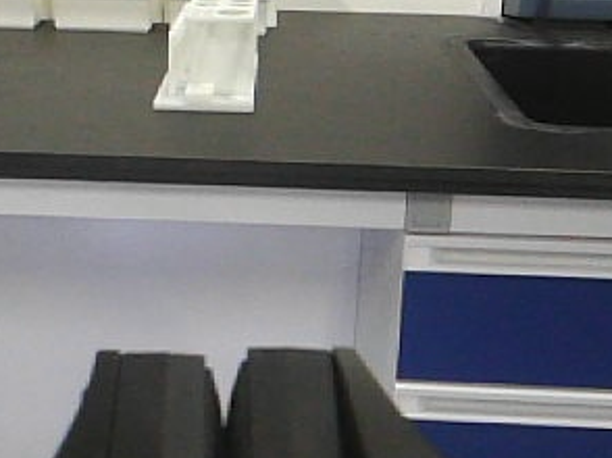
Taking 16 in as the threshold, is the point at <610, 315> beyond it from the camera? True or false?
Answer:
true
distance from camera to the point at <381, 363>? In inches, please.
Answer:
40.8 in
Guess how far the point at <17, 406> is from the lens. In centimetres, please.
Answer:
133.1 cm
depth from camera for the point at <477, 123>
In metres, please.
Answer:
0.987 m
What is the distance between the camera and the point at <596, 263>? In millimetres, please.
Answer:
915 mm
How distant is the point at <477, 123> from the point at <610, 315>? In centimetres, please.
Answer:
20.8 cm
